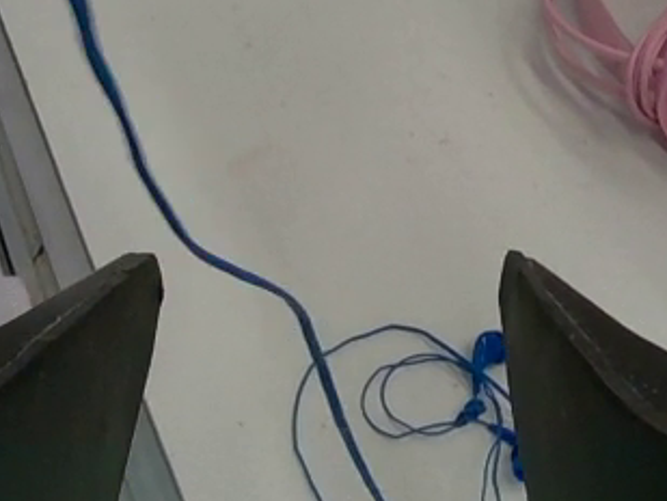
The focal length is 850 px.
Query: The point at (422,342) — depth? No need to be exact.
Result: 42 cm
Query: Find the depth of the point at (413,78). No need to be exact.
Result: 50 cm
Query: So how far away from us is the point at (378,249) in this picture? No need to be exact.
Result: 45 cm
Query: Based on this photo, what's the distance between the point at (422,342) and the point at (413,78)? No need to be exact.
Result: 17 cm
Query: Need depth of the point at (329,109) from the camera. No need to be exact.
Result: 50 cm
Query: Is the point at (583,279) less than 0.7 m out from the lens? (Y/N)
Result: Y
